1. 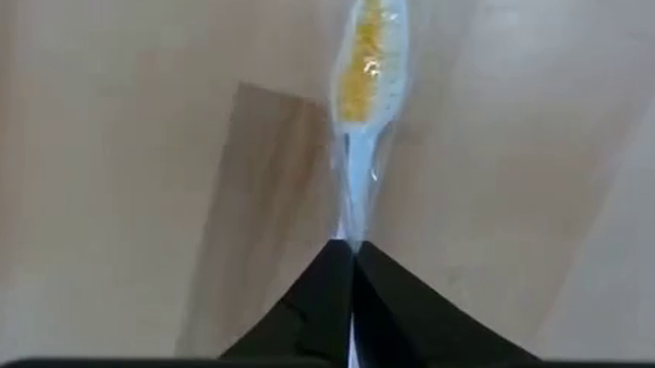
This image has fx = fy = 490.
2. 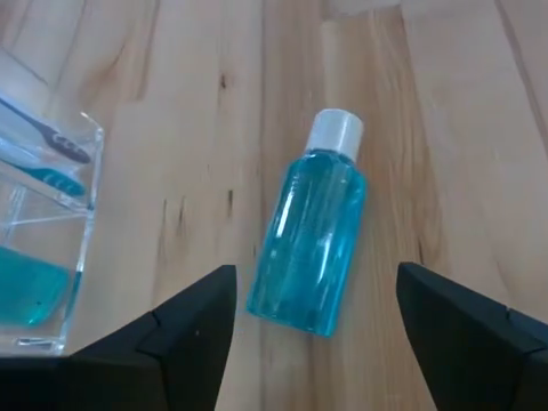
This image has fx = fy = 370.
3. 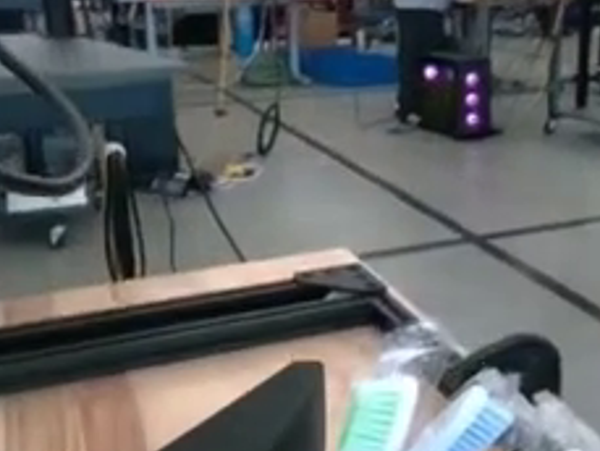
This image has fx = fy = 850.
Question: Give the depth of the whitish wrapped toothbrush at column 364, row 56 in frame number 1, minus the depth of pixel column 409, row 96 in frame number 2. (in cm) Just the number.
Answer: -6.7

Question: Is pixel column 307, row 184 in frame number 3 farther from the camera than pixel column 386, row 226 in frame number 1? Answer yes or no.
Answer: Yes

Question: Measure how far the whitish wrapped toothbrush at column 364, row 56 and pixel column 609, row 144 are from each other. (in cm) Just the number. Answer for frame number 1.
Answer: 5.9

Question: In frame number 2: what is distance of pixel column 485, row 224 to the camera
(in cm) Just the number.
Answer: 14.2

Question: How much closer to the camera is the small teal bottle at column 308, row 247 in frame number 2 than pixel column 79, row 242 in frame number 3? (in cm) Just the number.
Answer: 330.1

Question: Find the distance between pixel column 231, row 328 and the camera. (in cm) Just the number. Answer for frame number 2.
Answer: 9.7

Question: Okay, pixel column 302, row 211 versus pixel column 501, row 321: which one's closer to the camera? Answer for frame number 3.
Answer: pixel column 501, row 321

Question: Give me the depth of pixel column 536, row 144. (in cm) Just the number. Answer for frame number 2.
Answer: 14.8

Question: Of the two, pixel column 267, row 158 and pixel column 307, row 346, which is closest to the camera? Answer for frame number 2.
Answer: pixel column 307, row 346

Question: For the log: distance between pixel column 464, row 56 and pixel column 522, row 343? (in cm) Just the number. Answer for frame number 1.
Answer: 7.4

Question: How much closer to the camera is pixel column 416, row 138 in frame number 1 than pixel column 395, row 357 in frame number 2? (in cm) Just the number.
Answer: 2.2

